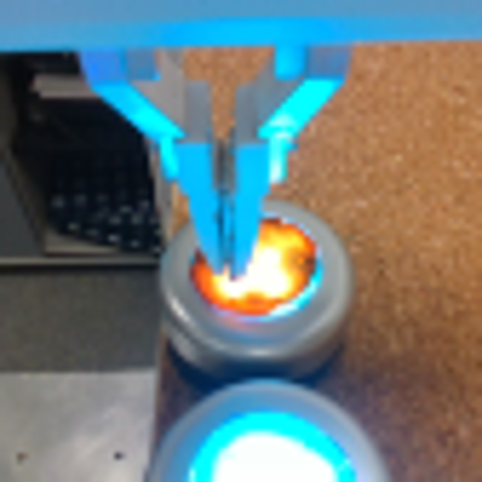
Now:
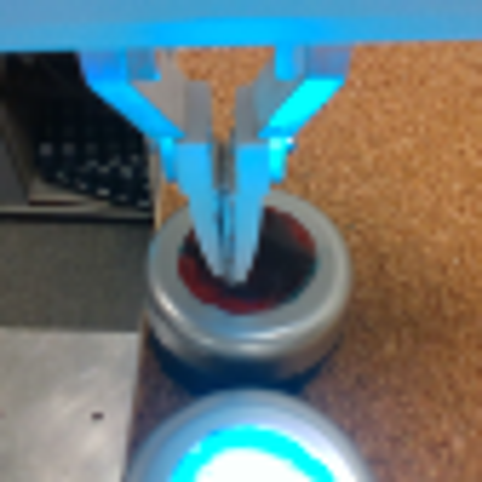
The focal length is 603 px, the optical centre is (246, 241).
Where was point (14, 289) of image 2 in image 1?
[31, 341]
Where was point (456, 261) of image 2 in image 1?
[451, 265]
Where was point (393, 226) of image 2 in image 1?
[390, 236]
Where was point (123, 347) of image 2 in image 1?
[140, 386]
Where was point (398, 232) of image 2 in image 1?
[396, 241]
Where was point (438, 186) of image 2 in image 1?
[431, 198]
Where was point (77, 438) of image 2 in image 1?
[100, 479]
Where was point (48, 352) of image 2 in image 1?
[68, 394]
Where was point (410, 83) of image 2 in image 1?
[398, 106]
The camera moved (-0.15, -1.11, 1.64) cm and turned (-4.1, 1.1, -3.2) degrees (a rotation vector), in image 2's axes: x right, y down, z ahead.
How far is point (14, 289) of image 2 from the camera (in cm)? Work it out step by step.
Match in image 1: (31, 341)
Lens distortion: small
Corrected for the turn = (31, 341) rotated by (4.1, -1.1, 3.2) degrees = (16, 285)
Disparity in y = 285 - 289 = -4 px, too small to triangulate
Estimated depth ≈ 169.8 cm
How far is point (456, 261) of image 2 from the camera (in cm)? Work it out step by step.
Match in image 1: (451, 265)
Lens distortion: small
Corrected for the turn = (451, 265) rotated by (4.1, -1.1, 3.2) degrees = (438, 233)
Disparity in y = 233 - 261 = -28 px
Pixels from centre = 233 - 241 = -8 px
Depth = (focal length · move down - pixels from centre · move ahead) / disparity = (603 · (-1.11) - (-8) · 1.64) / (-28) = (-669.33 - (-13.12)) / (-28) = -656.21 / (-28) = 23.4 cm
